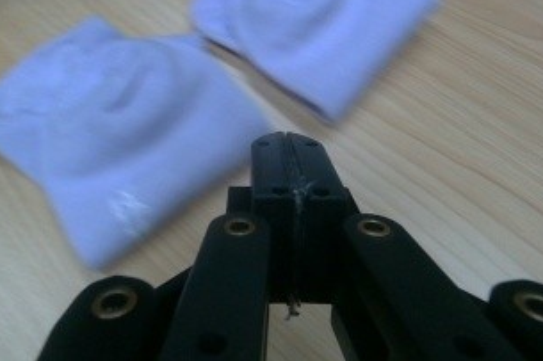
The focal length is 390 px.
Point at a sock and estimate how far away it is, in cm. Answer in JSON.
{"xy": [118, 116], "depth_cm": 16.3}
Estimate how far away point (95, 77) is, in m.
0.17
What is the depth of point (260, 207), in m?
0.08
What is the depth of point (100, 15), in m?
0.19
